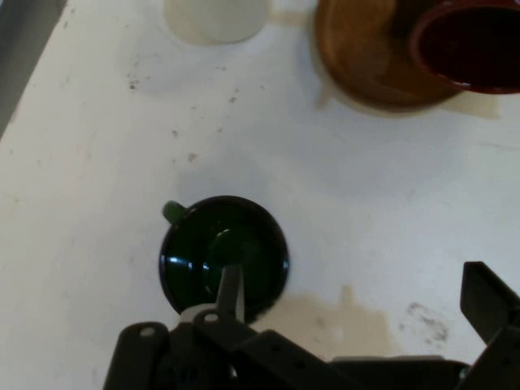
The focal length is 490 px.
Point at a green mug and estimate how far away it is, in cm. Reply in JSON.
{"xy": [223, 255], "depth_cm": 40.6}
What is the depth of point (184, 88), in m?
0.445
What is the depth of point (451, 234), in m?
0.384
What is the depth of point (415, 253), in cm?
38.5
